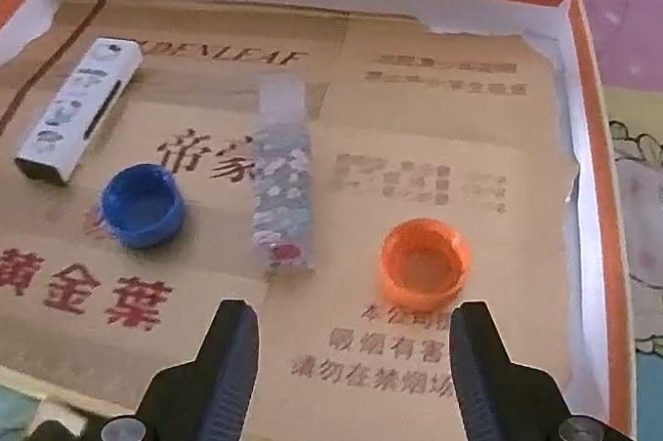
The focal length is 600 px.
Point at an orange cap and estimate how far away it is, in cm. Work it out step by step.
Position in the image: (426, 260)
Edges: (379, 265), (470, 265)
Size in the image = 470 - 379 = 91 px
Actual size ≈ 3.0 cm
Depth = focal length * actual size / size in the image = 600 * 3.0 / 91 = 19.8 cm
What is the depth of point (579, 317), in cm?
19.1
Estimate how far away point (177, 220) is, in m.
0.207
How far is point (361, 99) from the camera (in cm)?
25.9
